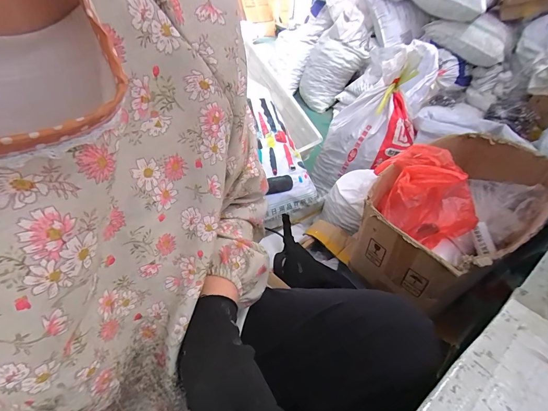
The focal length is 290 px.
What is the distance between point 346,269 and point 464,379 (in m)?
0.501

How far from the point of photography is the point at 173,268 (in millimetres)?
234

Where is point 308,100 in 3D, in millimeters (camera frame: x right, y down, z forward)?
(308, -945, 2641)

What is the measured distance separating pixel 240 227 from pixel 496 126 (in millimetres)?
1023

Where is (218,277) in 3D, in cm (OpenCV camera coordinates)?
(-5.4, 6.9, 27.7)

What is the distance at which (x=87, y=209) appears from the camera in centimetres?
12.6

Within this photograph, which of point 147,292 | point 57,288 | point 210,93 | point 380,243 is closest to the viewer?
point 57,288

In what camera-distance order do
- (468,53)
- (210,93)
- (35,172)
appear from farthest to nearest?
1. (468,53)
2. (210,93)
3. (35,172)

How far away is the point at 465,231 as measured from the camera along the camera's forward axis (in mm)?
673

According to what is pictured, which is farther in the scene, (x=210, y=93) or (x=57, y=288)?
(x=210, y=93)

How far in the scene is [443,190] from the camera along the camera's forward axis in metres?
0.672

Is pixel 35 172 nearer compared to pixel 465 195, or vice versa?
pixel 35 172

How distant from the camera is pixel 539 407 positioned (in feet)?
0.803

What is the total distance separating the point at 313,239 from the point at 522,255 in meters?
0.452

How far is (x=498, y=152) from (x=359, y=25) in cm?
215.2

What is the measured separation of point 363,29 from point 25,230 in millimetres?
2907

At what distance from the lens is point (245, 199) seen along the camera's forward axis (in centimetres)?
34.7

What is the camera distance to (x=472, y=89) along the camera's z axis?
82.85 inches

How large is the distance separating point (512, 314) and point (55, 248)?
409mm

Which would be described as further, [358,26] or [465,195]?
[358,26]

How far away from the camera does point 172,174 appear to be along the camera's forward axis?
207mm

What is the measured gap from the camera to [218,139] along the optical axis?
21.2cm

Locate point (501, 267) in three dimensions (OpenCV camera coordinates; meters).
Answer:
(0.442, 0.121, 0.574)
